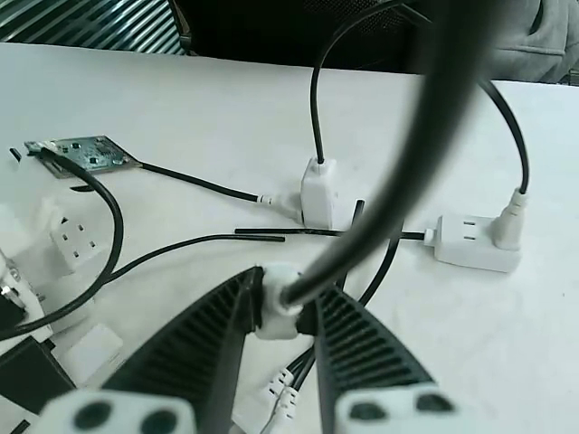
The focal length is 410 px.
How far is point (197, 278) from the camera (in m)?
0.28
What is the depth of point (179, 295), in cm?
27.7
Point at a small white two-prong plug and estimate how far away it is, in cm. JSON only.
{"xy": [274, 318], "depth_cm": 12.2}
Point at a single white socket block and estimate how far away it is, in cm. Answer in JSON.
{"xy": [317, 194], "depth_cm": 26.4}
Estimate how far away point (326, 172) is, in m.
0.26
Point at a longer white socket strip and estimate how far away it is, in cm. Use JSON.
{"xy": [467, 242], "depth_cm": 25.3}
